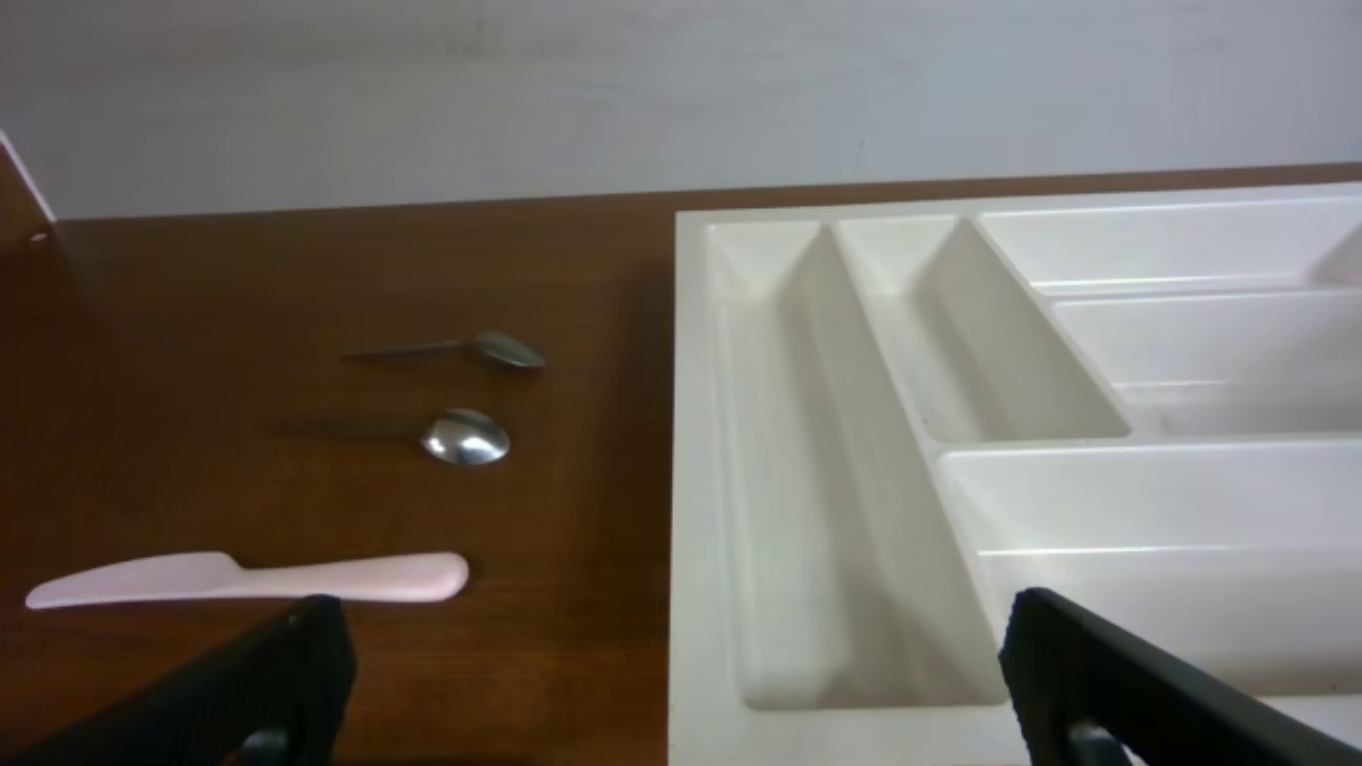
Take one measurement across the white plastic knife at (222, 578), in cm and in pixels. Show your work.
Actual span ≈ 17.5 cm
Edge pixels: (49, 581), (466, 574)
Apparent span = √((466 − 49)² + (581 − 574)²) = 417 px
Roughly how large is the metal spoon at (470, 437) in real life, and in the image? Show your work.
Actual span ≈ 4.0 cm
Edge pixels: (422, 437), (507, 437)
Apparent span = 507 − 422 = 85 px
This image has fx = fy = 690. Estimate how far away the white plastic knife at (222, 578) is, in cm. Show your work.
Depth = focal length × actual span / apparent span = 690 × 17.5 / 417 = 29.0 cm
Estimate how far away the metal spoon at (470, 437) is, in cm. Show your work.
Depth = focal length × actual span / apparent span = 690 × 4.0 / 85 = 32.5 cm
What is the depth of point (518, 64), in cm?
52.0
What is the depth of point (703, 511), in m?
0.227
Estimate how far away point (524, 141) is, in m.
0.553
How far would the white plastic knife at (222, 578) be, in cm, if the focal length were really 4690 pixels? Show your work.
Depth = focal length × actual span / apparent span = 4690 × 17.5 / 417 = 196.8 cm
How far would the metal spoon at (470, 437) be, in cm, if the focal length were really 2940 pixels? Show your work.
Depth = focal length × actual span / apparent span = 2940 × 4.0 / 85 = 138.4 cm
